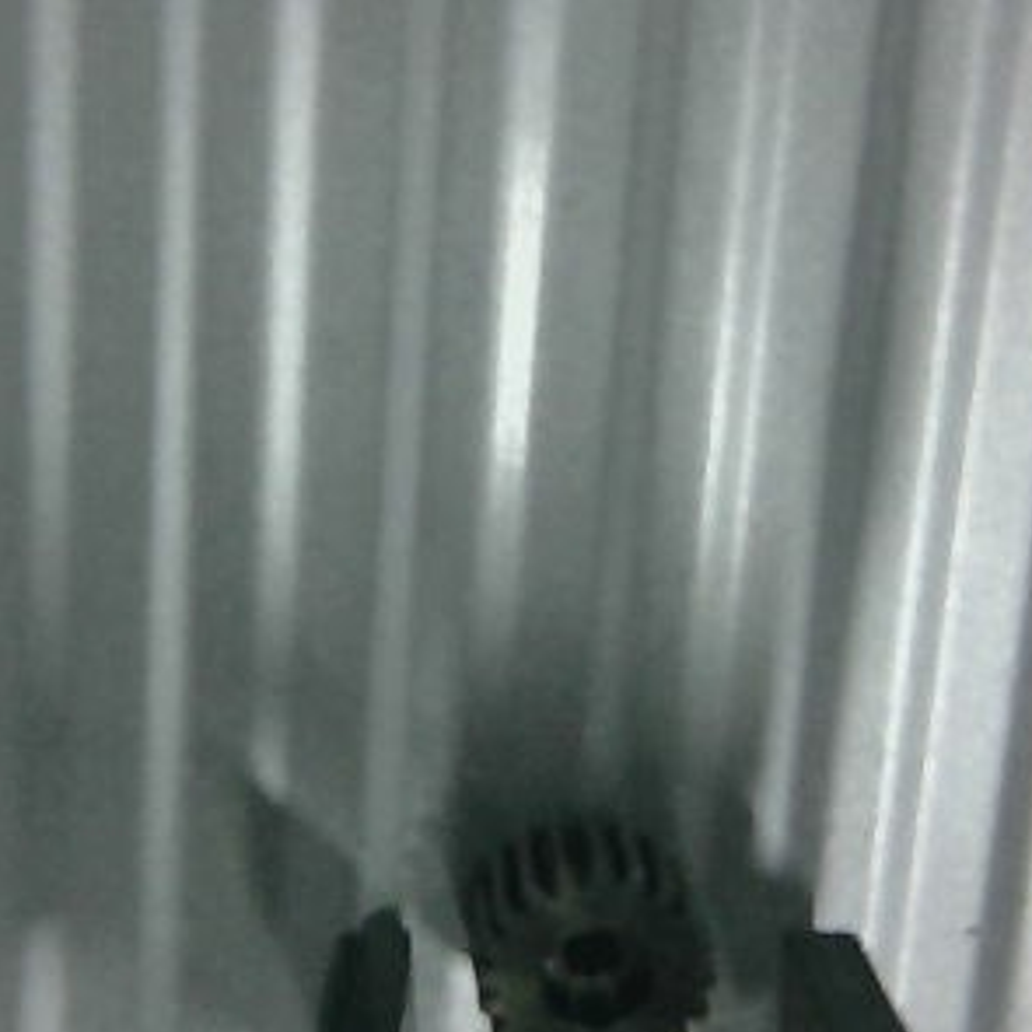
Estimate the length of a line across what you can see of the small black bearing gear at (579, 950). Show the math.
Physical size ≈ 2.0 cm
Edges: (478, 971), (698, 927)
Apparent size = √((698 − 478)² + (971 − 927)²) = 224 px
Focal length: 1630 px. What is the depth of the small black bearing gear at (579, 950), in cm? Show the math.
Distance = focal length × physical size ÷ apparent size = 1630 × 2.0 ÷ 224 = 14.6 cm
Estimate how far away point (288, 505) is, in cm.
14.7
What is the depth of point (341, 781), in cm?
15.2
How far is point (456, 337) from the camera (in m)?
0.14
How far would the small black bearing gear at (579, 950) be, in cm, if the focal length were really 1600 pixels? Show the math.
Distance = focal length × physical size ÷ apparent size = 1600 × 2.0 ÷ 224 = 14.3 cm
